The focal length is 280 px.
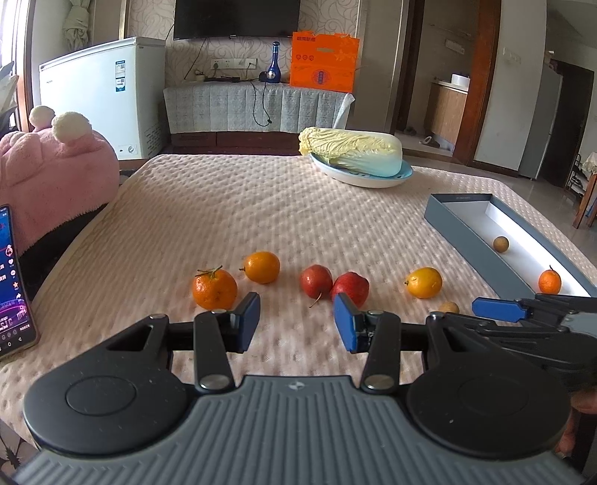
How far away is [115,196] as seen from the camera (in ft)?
1.125

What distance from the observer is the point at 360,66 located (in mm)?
1808

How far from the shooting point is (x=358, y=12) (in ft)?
5.155

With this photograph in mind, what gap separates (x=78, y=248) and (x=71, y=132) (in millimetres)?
148

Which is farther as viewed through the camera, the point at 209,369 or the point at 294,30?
the point at 294,30

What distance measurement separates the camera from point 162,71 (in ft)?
5.137

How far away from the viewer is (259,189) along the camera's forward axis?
1.406ft

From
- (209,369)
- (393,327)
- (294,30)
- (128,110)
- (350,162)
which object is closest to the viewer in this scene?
(209,369)

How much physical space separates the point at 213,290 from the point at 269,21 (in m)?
2.028

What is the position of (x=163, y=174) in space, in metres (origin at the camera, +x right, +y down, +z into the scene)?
(-0.240, -0.106, 0.449)

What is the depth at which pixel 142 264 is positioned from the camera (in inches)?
10.35

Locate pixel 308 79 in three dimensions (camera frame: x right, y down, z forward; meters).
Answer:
(0.063, -0.959, 1.545)

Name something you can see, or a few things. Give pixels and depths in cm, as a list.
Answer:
- white freezer [105, 90]: 118.9 cm
- blue-rimmed plate [373, 181]: 43.9 cm
- yellow-orange fruit [424, 282]: 25.1 cm
- pink quilted cloth [261, 209]: 37.9 cm
- stemmed tangerine [215, 289]: 21.7 cm
- napa cabbage [355, 151]: 47.5 cm

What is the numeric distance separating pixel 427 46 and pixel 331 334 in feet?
12.425

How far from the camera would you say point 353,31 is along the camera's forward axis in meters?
1.675

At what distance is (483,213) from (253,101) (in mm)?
1508

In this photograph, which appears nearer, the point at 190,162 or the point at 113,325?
the point at 113,325

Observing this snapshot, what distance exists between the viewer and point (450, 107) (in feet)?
8.670
